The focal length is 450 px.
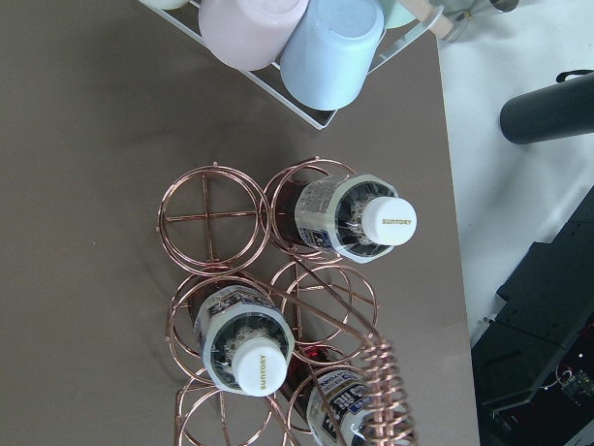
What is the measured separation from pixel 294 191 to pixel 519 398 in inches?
14.74

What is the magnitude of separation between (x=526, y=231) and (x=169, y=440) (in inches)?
22.33

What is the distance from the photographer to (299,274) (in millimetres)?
490

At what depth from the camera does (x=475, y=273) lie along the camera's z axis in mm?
659

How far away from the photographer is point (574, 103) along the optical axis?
1.766 feet

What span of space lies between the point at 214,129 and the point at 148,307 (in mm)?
192

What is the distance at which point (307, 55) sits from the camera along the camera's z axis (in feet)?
1.140

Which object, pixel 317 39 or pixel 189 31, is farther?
pixel 189 31

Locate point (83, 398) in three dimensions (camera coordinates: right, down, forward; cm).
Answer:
(-20.8, 17.2, 44.0)

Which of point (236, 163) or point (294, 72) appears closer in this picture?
point (294, 72)

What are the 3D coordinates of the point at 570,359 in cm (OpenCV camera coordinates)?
(39.1, 19.5, 64.0)

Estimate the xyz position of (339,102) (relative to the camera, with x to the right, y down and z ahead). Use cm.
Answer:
(3.7, -10.4, 39.0)

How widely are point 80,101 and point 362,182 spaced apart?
291 millimetres

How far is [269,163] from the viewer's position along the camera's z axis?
0.478 m

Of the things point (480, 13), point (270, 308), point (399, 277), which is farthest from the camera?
point (480, 13)

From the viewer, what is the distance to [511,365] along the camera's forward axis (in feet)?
1.821

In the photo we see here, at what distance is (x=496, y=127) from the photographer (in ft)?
2.170

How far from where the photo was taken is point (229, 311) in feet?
0.979

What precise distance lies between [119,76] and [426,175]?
1.132ft

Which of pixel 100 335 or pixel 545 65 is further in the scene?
pixel 545 65

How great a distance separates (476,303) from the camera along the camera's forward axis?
0.661 metres

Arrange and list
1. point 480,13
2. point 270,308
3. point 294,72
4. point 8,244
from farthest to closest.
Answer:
point 480,13 → point 8,244 → point 294,72 → point 270,308

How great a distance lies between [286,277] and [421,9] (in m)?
0.286
